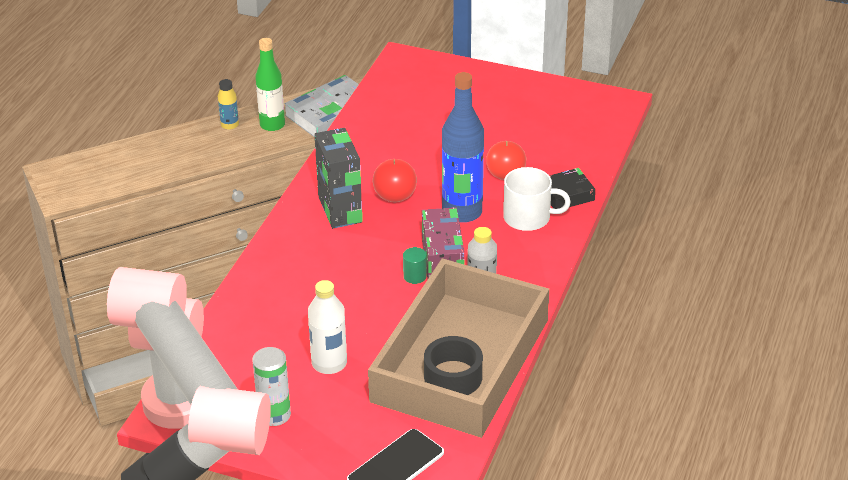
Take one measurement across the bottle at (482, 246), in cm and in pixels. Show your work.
Actual size ≈ 7.5 cm
Edges: (482, 227), (482, 269)
Apparent size = 269 − 227 = 42 px
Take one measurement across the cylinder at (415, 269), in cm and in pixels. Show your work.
Actual size ≈ 6.4 cm
Edges: (415, 247), (415, 283)
Apparent size = 283 − 247 = 36 px
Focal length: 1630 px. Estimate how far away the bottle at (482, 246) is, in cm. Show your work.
Depth = focal length × actual size / apparent size = 1630 × 7.5 / 42 = 291.1 cm
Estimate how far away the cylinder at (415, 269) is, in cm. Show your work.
Depth = focal length × actual size / apparent size = 1630 × 6.4 / 36 = 289.8 cm
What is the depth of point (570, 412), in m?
3.960
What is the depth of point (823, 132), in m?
4.820
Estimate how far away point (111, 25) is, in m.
5.296
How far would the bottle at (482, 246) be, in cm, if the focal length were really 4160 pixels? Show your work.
Depth = focal length × actual size / apparent size = 4160 × 7.5 / 42 = 742.9 cm
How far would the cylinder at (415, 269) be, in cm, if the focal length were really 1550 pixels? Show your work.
Depth = focal length × actual size / apparent size = 1550 × 6.4 / 36 = 275.6 cm
